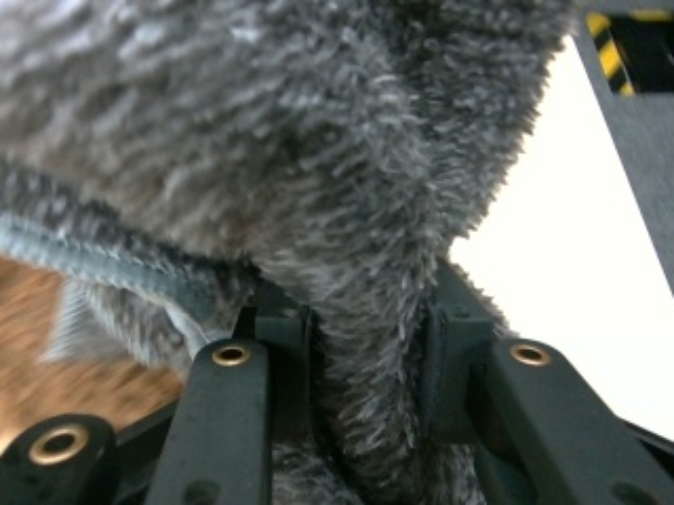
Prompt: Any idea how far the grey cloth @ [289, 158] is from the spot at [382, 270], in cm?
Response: roughly 2.4 centimeters

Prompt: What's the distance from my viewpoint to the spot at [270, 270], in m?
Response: roughly 0.076 meters

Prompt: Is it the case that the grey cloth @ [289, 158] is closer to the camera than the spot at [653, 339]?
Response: yes

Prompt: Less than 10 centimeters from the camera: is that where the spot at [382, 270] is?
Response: yes

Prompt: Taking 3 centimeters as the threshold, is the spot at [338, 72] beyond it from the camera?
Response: yes

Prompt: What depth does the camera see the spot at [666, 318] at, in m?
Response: roughly 0.208 meters

